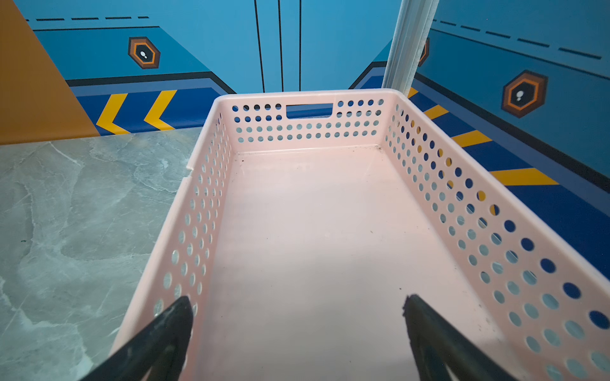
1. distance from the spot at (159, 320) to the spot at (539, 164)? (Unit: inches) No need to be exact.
about 14 inches
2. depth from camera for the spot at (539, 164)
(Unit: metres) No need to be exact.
about 0.24 metres
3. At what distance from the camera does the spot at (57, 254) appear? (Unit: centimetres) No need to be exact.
about 22 centimetres
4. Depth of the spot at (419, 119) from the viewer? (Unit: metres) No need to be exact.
about 0.25 metres
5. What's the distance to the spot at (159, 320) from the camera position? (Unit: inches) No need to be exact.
about 3 inches
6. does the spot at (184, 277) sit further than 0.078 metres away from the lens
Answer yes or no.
yes
